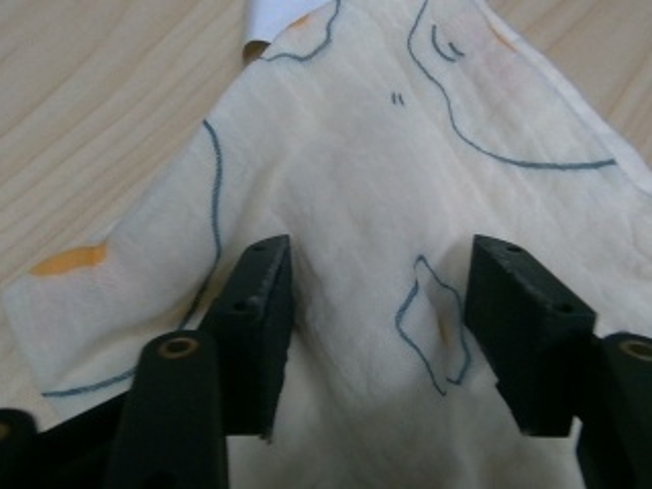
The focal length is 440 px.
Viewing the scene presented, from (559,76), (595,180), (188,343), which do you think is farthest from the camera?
(559,76)

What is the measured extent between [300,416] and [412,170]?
60 mm

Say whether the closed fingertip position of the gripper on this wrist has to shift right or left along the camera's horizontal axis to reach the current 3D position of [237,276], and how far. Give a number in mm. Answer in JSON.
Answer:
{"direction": "left", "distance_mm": 30}

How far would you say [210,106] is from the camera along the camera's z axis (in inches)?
5.30

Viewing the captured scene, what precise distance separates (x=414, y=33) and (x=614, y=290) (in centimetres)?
8.2

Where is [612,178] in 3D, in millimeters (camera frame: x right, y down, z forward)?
(74, -17, 111)

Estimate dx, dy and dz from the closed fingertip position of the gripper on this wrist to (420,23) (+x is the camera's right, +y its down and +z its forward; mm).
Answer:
(13, -69, 8)

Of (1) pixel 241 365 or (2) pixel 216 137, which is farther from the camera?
(2) pixel 216 137

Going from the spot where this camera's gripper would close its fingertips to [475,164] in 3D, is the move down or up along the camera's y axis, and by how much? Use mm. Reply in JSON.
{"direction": "up", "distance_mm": 27}

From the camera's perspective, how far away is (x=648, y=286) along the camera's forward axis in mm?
99

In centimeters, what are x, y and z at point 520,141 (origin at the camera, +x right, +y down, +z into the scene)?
(4.8, -2.5, 10.7)

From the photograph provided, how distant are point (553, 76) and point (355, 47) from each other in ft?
0.207

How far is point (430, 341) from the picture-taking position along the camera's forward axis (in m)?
0.092

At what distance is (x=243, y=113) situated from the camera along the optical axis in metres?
0.110

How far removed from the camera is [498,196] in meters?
0.102

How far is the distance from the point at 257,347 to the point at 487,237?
5.5 centimetres

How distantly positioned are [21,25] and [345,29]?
10.8 centimetres

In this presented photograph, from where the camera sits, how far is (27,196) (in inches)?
4.99

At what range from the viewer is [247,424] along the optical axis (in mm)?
71

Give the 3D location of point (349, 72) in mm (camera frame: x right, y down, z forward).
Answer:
(6, -45, 114)

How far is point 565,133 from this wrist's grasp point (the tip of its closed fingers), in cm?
6.6

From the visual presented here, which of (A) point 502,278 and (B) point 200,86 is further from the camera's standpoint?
(B) point 200,86

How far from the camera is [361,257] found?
9.8cm

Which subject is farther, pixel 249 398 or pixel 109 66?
pixel 109 66

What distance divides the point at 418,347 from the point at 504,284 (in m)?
0.023

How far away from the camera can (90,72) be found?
13.9 centimetres

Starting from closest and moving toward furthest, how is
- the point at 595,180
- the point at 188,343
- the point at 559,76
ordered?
the point at 188,343
the point at 595,180
the point at 559,76
